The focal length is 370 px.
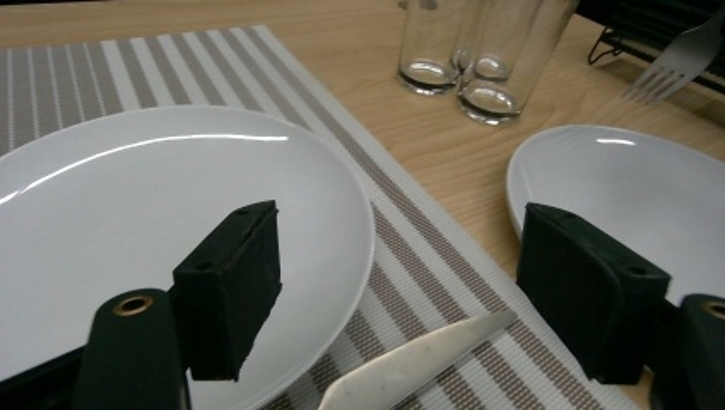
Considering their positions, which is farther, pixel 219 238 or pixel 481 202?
pixel 481 202

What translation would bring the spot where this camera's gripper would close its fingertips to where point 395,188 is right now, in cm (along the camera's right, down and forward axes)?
(1.1, -1.8, 12.8)

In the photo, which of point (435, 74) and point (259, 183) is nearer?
point (259, 183)

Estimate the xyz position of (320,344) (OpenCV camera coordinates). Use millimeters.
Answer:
(-16, 55, 146)

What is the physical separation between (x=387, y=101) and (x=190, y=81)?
0.162 metres

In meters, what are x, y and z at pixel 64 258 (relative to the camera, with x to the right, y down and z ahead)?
(-0.140, 0.025, 0.172)

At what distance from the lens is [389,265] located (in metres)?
0.198

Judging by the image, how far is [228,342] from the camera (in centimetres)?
7.0

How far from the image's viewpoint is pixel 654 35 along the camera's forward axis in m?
0.380

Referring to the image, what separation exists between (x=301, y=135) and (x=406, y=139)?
0.083 metres

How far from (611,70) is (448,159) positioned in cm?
29.8

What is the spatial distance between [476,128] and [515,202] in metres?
0.112

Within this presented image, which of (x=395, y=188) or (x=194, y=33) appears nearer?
(x=395, y=188)

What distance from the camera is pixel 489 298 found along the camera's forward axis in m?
0.192

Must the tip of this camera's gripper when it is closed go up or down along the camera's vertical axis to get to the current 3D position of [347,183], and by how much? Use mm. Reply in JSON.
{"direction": "up", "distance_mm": 19}

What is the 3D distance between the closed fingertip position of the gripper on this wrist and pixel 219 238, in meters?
0.053

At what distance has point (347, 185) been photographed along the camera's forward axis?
0.700 feet

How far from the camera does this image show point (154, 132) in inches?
9.14

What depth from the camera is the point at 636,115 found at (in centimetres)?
35.4

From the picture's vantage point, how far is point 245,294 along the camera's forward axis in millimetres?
77

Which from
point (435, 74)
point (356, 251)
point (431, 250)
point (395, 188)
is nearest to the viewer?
point (356, 251)

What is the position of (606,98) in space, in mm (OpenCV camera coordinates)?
(248, -109, 374)

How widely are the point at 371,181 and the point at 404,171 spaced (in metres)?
0.027

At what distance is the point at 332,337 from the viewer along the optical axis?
0.483ft

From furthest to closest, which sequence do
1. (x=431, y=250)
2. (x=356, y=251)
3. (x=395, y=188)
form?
(x=395, y=188) > (x=431, y=250) > (x=356, y=251)

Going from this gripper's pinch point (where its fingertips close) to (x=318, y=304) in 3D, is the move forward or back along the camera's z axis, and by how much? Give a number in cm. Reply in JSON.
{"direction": "forward", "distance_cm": 5.4}

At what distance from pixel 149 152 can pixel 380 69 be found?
221mm
